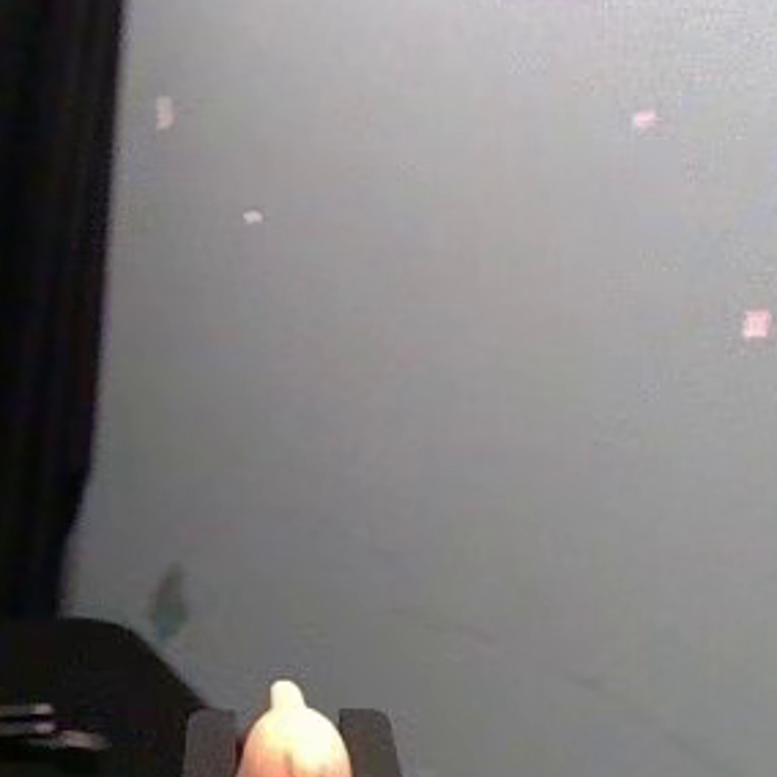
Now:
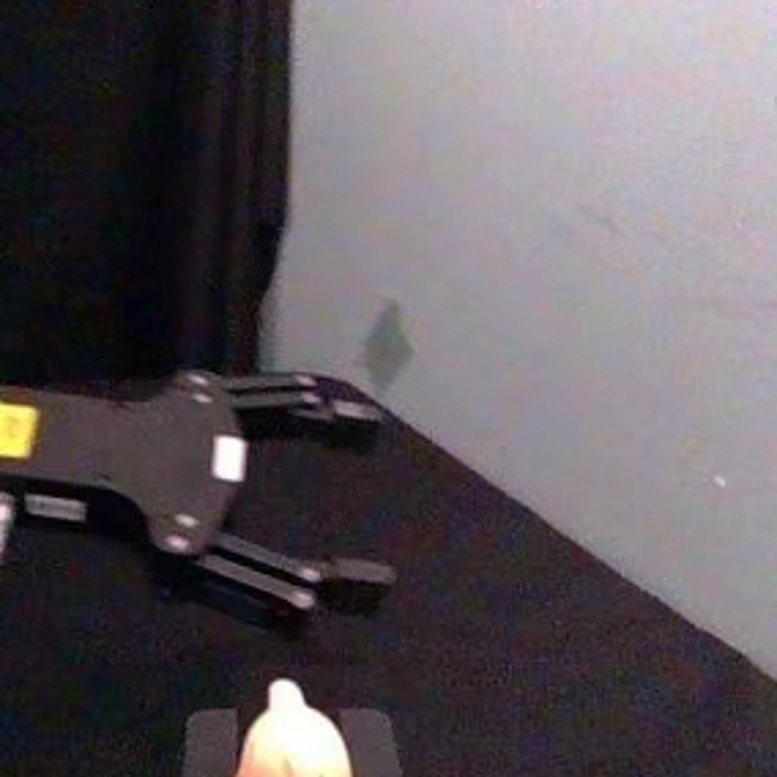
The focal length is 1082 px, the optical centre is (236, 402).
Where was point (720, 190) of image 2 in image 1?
[429, 524]
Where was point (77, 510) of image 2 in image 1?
out of view
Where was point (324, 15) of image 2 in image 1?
[133, 294]
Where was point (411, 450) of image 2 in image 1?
[183, 710]
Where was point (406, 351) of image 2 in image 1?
[185, 612]
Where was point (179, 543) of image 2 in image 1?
out of view
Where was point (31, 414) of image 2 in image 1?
out of view
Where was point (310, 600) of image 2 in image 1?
out of view
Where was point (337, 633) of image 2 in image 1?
out of view
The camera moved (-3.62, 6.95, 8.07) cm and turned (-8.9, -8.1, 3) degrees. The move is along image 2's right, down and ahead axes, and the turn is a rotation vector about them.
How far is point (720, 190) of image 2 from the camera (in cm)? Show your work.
Match in image 1: (429, 524)
Lens distortion: small
Without the rotation = (429, 524) rotated by (8.9, 8.1, -3) degrees = (593, 342)
Parallax in y = 342 - 190 = 152 px
Pixels from centre = 342 - 402 = -60 px
Depth = (focal length · move down - pixels from centre · move ahead) / parallax = (1082 · 6.95 - (-60) · 8.07) / 152 = (7519.9 - (-484.2)) / 152 = 8004.1 / 152 = 52.7 cm
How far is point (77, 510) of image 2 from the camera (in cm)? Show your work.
Match in image 1: out of view, so can't triangulate
Estimated depth ≈ 35.7 cm
